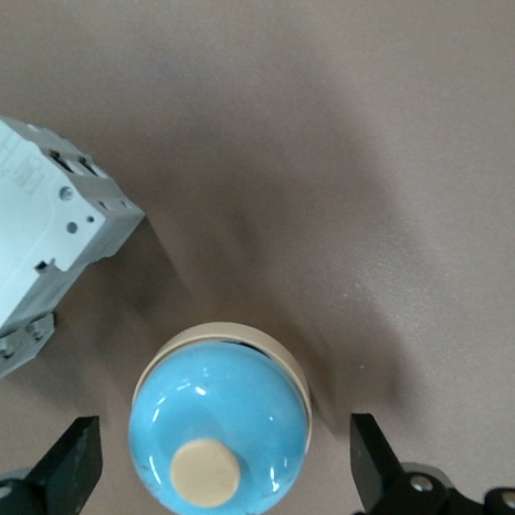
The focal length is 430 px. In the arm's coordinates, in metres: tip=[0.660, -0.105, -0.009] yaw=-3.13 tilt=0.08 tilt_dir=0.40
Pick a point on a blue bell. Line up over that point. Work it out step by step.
Blue bell: at (219, 432)
Spot straight below the gripper: (225, 422)
Error right in the picture ≈ 0.004 m
Error up in the picture ≈ 0.020 m, after correcting for the viewing angle (in raw pixels, the point is below the landing spot)
Picture right, in the arm's axes = (cos(yaw), sin(yaw)) = (cos(-3.13), sin(-3.13)) = (-1.000, -0.012)
Picture up, in the arm's axes = (-sin(yaw), cos(yaw)) = (0.012, -1.000)
Move = error right · picture right + error up · picture up = 0.004 · (-1.000, -0.012) + 0.020 · (0.012, -1.000) = (-0.004, -0.020) m
New position = tip + move = (0.660, -0.105) + (-0.004, -0.020) = (0.656, -0.125) m
Distance to move = √((-0.004)² + (-0.020)²) = 0.02040 m
Lined up before moving (within 0.02 m)? 0.02040 ≥ 0.02, so no
